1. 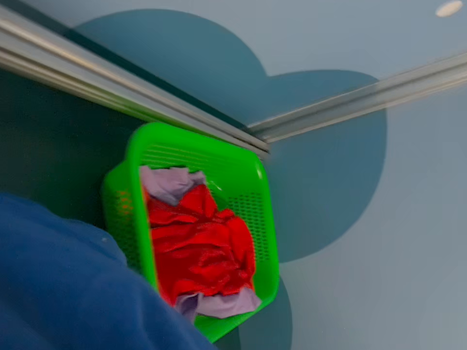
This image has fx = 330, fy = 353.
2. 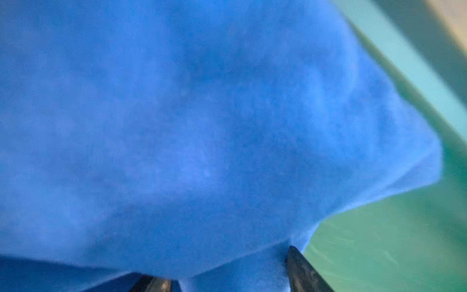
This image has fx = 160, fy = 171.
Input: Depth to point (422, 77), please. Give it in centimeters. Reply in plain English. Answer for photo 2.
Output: Estimated at 12.7cm.
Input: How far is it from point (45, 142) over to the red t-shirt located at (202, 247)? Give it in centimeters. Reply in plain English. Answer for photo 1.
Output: About 22.4cm.
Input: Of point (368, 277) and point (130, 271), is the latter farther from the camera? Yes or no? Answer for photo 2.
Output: no
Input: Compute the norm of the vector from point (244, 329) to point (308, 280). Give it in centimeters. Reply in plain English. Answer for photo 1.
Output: About 18.5cm, straight-line.
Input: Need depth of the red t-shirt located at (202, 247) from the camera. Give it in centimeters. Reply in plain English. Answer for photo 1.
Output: Close to 44.0cm.
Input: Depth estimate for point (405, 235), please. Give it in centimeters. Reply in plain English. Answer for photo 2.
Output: 15.3cm or so.
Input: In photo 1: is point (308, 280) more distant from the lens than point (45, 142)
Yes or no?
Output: yes
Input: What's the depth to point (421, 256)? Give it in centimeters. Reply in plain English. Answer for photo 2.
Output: Depth: 15.9cm.
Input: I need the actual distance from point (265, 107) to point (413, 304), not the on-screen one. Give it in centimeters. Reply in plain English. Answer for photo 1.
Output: Just about 40.9cm.
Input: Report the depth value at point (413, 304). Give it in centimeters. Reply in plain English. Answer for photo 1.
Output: 54.4cm, roughly.
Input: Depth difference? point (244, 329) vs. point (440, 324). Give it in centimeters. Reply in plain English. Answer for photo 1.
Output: Approximately 17.0cm.
